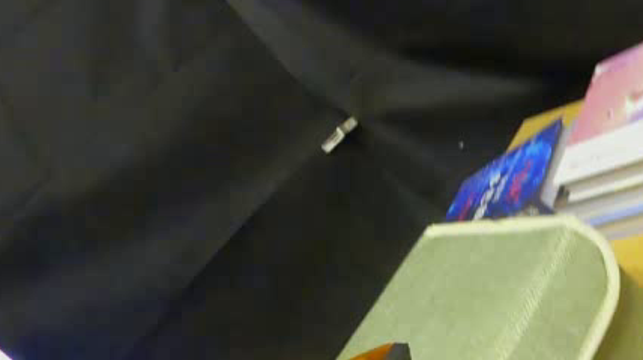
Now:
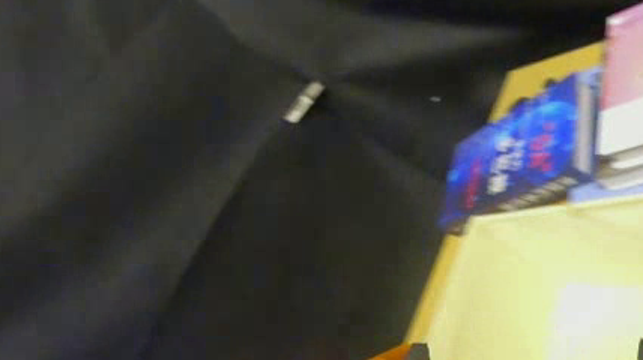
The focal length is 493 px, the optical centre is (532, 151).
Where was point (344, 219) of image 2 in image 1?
[361, 244]
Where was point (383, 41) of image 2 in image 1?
[413, 83]
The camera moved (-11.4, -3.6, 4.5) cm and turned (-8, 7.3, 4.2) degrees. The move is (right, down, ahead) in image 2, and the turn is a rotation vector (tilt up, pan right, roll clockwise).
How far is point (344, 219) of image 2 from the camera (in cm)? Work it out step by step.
In image 1: (361, 244)
Lens distortion: too large to triangulate
Depth by eye ≈ 99.2 cm
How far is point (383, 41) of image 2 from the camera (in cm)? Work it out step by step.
In image 1: (413, 83)
Lens distortion: too large to triangulate
Depth by eye ≈ 96.4 cm
